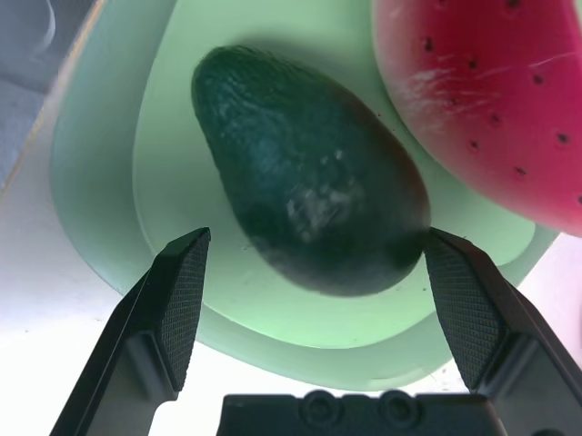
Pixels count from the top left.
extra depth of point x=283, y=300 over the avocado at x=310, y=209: 0.064m
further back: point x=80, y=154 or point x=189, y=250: point x=80, y=154
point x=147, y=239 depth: 0.147m
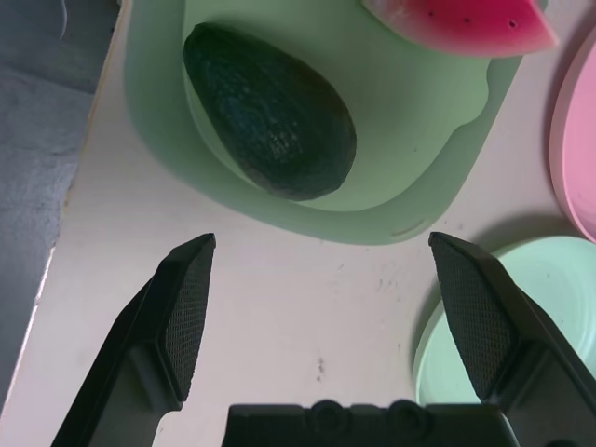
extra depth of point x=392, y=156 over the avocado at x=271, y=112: 0.081m
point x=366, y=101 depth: 0.224m
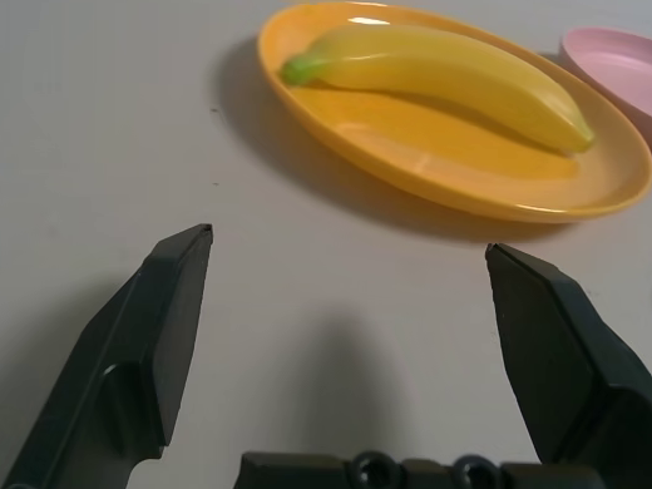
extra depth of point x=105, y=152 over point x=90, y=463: 0.117m
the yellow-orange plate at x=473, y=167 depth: 0.233m
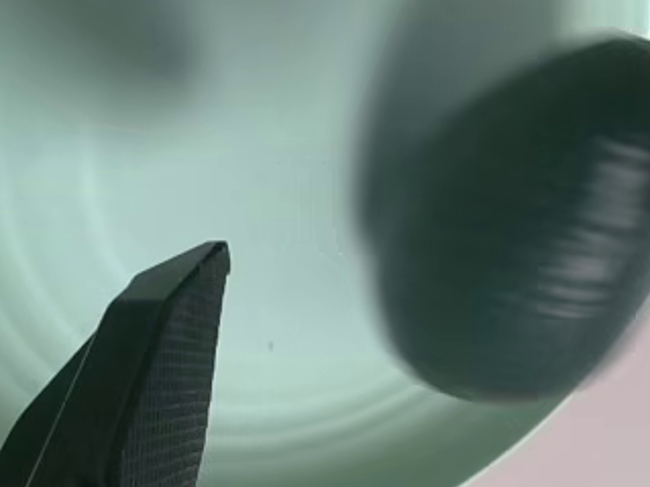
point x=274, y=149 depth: 0.166m
